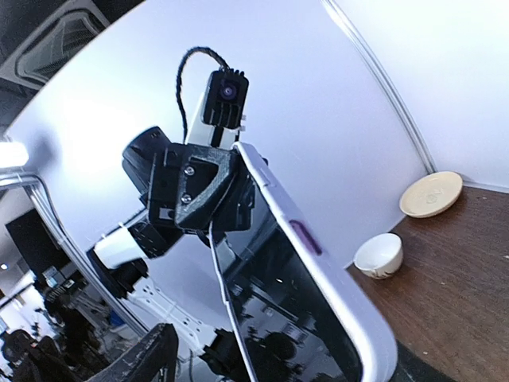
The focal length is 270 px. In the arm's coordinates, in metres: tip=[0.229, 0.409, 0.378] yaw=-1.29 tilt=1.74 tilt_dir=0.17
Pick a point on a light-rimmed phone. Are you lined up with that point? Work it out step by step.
Light-rimmed phone: pixel (329, 324)
Going straight down, the gripper lands: below the picture
Error right in the picture ≈ 0.027 m
Error up in the picture ≈ -0.020 m (measured parallel to the ground, though from here the point appears above the landing spot)
Picture right, in the arm's axes = (cos(yaw), sin(yaw)) = (cos(-1.29), sin(-1.29)) = (0.277, -0.961)
Picture up, in the arm's axes = (-sin(yaw), cos(yaw)) = (0.961, 0.277)
Move = error right * picture right + error up * picture up = 0.027 * (0.277, -0.961) + (-0.020) * (0.961, 0.277) = (-0.012, -0.031) m
New position = tip + move = (0.229, 0.409) + (-0.012, -0.031) = (0.217, 0.378) m
Distance to move = sqrt((-0.012)^2 + (-0.031)^2) = 0.033 m
Lined up (within 0.02 m)? 0.033 >= 0.02, so no
